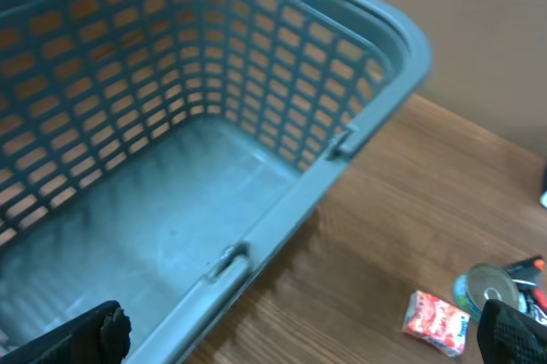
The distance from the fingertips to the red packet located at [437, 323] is 38.2 centimetres.
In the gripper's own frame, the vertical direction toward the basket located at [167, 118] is down.
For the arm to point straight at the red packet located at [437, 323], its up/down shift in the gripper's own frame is 25.0 centimetres down.
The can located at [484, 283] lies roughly 44.6 centimetres from the fingertips.
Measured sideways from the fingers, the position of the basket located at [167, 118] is 18.5 centimetres to the left.
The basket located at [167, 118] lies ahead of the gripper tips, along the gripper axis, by 40.0 centimetres.
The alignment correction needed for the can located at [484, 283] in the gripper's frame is 24.0 centimetres to the right and 23.5 centimetres down.
